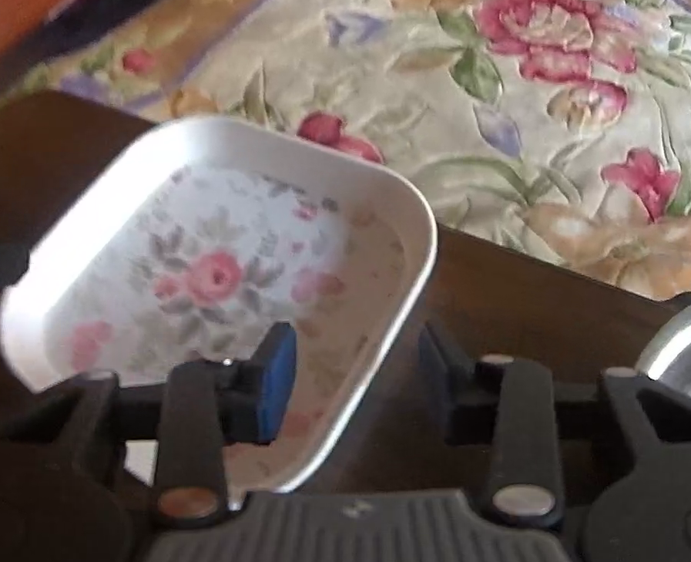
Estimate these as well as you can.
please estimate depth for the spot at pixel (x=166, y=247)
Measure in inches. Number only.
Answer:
9.4
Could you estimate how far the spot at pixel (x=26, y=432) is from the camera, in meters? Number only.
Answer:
0.075
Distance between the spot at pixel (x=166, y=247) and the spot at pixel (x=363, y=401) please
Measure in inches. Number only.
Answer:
4.3
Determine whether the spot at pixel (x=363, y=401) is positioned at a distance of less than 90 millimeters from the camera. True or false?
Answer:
False.
